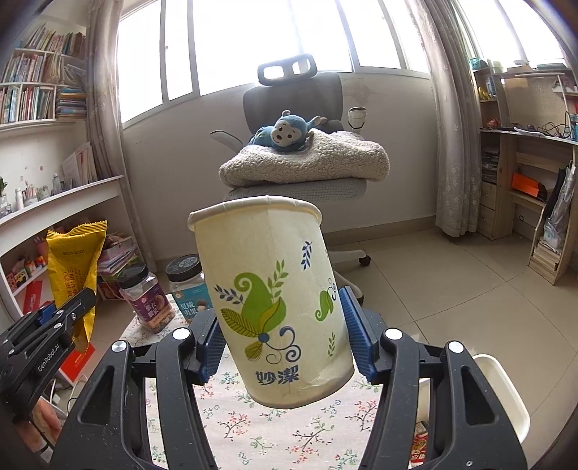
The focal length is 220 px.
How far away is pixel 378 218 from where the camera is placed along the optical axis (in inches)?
53.32

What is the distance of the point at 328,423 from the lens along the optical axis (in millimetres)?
237

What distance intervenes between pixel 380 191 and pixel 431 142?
0.53m

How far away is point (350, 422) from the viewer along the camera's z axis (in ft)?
0.76

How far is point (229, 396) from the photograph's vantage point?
305mm

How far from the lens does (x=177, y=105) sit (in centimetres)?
106.7

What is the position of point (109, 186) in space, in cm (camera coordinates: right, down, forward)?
(-108.2, -29.9, 99.7)

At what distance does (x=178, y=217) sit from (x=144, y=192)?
1.023 feet

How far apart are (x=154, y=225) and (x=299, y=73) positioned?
50.99 inches

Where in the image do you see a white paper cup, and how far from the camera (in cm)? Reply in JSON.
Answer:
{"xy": [275, 300], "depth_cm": 7.8}

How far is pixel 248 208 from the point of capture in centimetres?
8.0

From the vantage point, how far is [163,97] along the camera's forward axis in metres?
1.05

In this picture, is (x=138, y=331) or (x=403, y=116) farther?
(x=403, y=116)

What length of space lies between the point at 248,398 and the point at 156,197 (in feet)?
4.40

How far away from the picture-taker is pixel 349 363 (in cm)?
8.5

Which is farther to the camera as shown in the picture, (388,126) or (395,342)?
(388,126)

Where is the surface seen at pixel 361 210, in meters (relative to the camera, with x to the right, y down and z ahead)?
(0.449, -0.161, 1.337)

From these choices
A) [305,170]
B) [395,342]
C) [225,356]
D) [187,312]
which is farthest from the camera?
[305,170]
